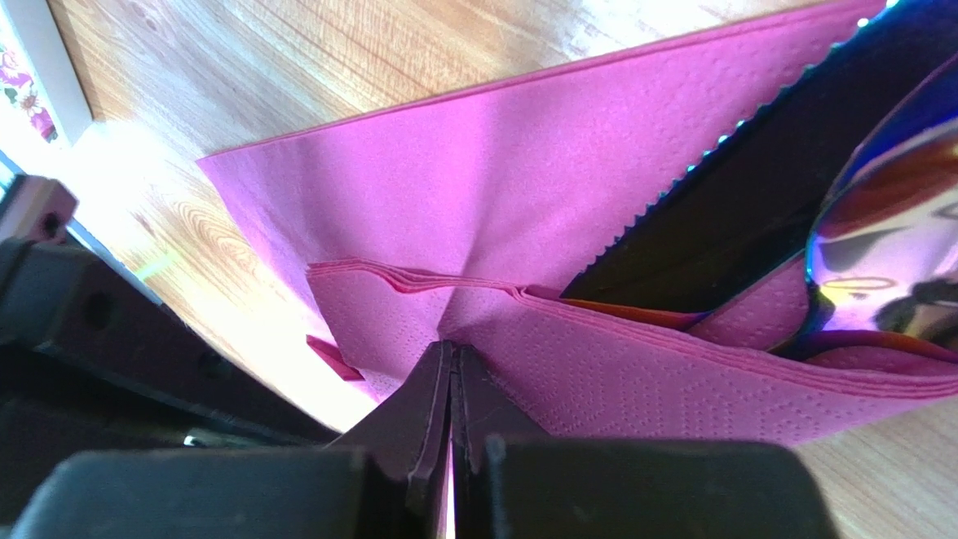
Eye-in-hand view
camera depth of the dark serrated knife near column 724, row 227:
3.0 inches
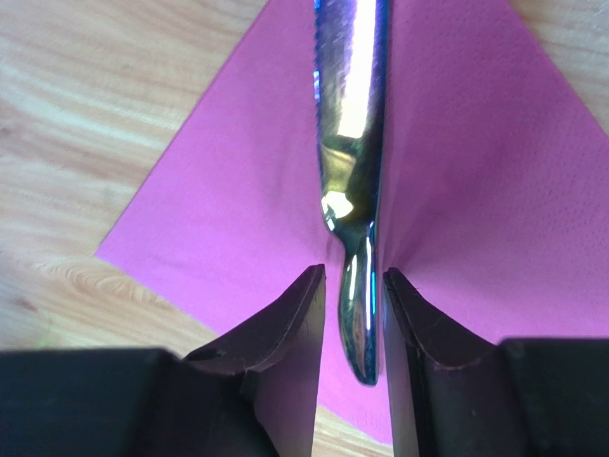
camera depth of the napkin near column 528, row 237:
5.0 inches
